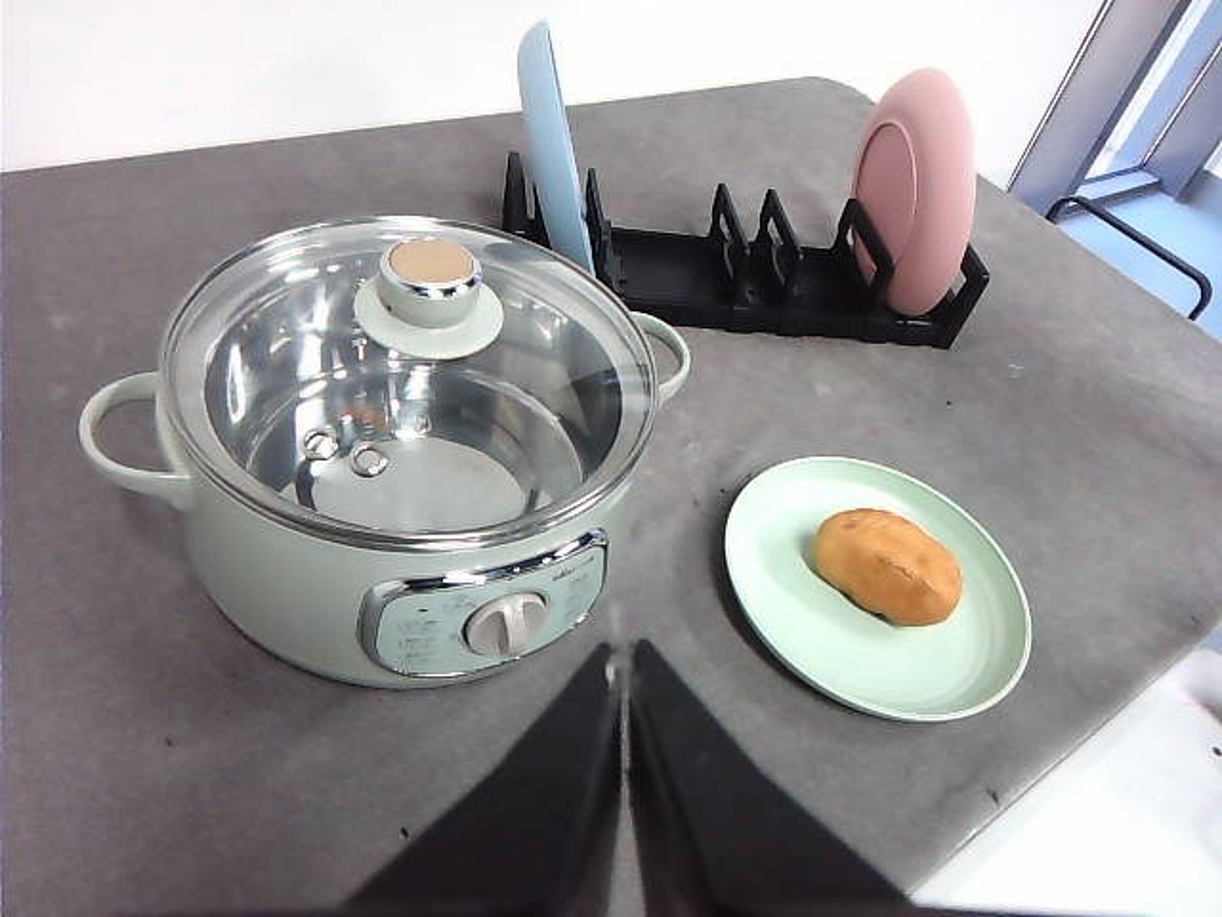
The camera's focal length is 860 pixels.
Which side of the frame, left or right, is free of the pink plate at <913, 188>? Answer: Left.
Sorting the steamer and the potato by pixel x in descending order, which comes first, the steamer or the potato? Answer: The potato.
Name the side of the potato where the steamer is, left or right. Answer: Left.
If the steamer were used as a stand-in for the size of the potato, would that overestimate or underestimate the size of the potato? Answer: Overestimate.
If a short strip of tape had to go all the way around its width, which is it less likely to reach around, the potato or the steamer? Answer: The steamer.
